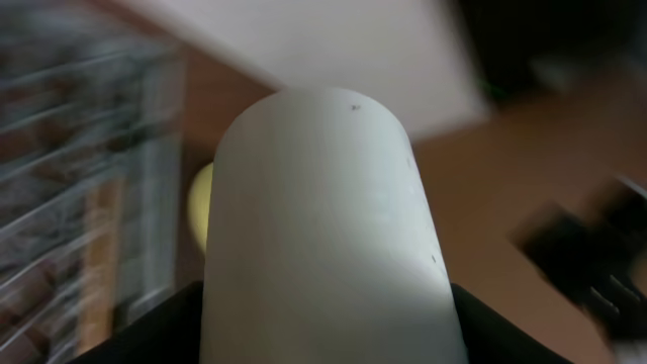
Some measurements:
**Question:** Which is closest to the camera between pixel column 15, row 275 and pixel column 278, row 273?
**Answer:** Pixel column 278, row 273

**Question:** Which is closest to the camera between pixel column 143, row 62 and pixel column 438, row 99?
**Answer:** Pixel column 143, row 62

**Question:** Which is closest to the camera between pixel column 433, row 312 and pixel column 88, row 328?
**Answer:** Pixel column 433, row 312

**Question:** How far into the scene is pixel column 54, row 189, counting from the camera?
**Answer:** 12.4 inches

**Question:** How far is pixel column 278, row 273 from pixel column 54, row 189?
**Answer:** 14.0 inches

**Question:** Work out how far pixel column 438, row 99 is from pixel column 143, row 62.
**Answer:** 29.0 inches

